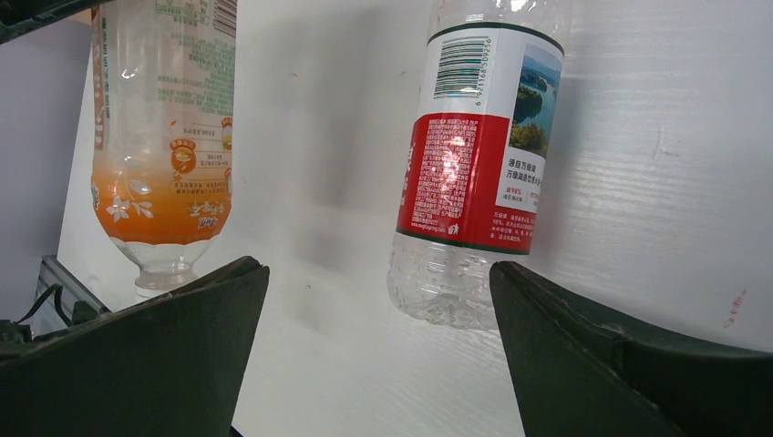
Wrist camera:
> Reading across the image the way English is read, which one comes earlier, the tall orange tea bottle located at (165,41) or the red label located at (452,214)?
the tall orange tea bottle
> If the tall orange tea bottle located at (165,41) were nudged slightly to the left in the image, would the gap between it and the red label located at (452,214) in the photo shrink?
no
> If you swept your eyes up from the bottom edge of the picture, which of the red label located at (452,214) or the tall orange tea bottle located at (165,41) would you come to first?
the red label
